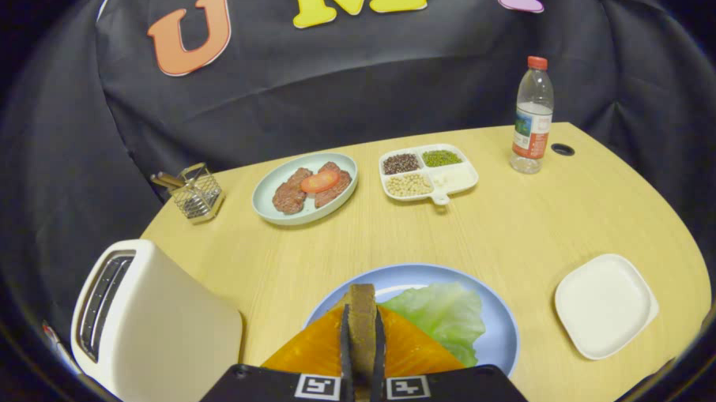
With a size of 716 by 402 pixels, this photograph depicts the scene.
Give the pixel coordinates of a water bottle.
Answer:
[531,118]

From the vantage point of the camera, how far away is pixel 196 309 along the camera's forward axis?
6.81 inches

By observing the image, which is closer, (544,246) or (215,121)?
(544,246)

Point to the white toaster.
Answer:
(156, 332)

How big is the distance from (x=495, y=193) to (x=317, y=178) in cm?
29.7

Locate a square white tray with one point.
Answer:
[605, 304]

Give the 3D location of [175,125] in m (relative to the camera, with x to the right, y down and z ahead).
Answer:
(-0.590, -0.270, 0.618)

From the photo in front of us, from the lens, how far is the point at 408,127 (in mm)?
668

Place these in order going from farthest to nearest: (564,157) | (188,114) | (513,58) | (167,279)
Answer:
1. (188,114)
2. (513,58)
3. (564,157)
4. (167,279)

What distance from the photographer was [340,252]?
32.0 cm

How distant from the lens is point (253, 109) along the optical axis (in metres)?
0.624

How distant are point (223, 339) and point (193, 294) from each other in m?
0.063

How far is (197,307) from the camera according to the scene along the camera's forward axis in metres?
0.174

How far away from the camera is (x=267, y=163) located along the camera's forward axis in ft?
2.021

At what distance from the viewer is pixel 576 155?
1.240ft

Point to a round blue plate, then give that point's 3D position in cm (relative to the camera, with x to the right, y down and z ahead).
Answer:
(501,339), at (12.3, 14.1, 16.4)

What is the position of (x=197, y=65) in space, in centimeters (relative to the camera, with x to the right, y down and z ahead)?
(-47.5, -44.7, 51.8)

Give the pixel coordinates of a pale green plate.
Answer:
(272, 213)

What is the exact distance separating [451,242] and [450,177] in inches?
5.49

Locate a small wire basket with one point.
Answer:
(197,194)

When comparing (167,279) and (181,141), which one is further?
(181,141)

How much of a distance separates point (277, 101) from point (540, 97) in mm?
610

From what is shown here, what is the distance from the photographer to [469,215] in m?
0.323
